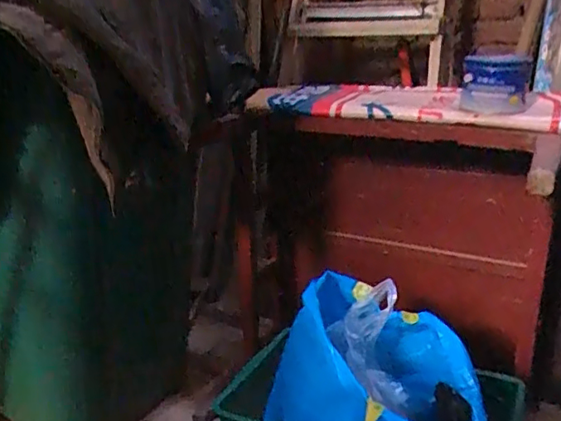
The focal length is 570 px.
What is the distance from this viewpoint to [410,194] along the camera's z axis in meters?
1.306

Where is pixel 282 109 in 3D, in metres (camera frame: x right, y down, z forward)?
(0.004, -0.208, 1.173)

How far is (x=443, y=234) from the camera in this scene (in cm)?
135.7

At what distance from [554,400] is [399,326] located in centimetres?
59.2

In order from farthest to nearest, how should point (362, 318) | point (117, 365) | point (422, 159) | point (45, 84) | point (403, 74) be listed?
point (403, 74), point (117, 365), point (422, 159), point (362, 318), point (45, 84)

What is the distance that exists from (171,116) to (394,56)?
3.304ft

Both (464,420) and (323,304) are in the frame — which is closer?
(464,420)

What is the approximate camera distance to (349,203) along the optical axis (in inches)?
54.76

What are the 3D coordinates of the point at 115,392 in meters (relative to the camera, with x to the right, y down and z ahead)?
(-0.444, 0.490, 1.529)

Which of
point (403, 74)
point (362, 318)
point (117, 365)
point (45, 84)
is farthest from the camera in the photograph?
point (403, 74)

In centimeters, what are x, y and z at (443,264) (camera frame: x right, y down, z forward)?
(38.2, 12.7, 132.9)

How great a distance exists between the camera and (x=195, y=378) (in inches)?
57.83

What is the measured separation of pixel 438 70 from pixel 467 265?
58.0 cm

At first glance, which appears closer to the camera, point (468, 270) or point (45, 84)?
point (45, 84)

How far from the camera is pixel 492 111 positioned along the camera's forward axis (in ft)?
3.271

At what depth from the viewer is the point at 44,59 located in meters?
0.699

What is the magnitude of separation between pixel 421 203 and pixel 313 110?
361mm

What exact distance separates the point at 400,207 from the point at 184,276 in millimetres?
781

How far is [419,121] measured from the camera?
104.3cm

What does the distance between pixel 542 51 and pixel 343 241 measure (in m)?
0.638

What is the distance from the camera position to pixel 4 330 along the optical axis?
1355mm

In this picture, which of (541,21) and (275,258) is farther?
(275,258)

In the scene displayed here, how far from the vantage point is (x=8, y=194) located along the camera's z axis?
3.386ft
